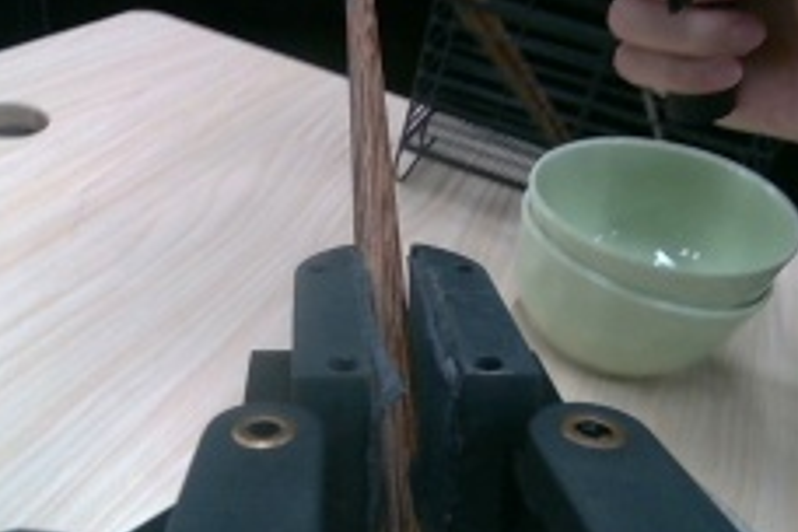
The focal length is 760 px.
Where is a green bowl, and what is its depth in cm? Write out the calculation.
Location: (628, 334)
Endpoints: (518, 272), (719, 344)
Apparent span = sqrt((719 - 518)**2 + (344 - 272)**2) = 214 px
Real span ~ 9.4 cm
Depth = focal length * real span / apparent span = 760 * 9.4 / 214 = 33.4 cm
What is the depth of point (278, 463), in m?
0.066
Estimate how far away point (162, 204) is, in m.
0.438
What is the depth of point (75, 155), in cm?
46.5
